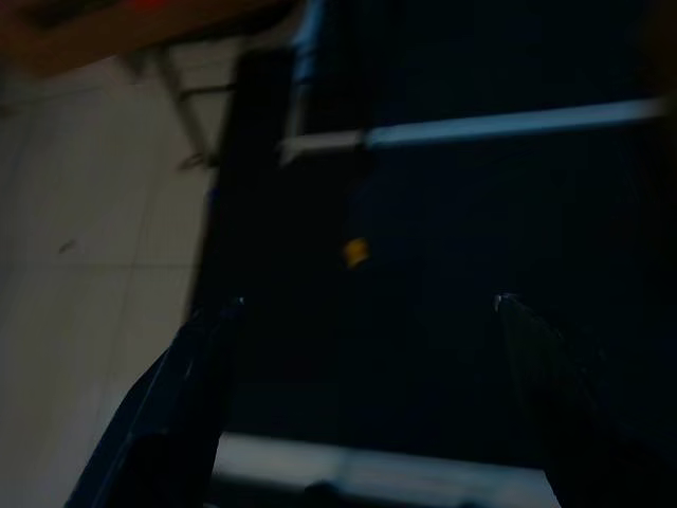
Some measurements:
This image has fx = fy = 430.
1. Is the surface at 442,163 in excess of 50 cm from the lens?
yep
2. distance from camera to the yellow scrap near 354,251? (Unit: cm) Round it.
about 81 cm
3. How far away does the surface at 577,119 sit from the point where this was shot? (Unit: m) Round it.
about 0.79 m
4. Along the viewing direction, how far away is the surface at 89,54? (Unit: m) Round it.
about 0.60 m
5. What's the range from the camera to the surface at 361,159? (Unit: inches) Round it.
about 35 in
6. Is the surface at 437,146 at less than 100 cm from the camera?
yep
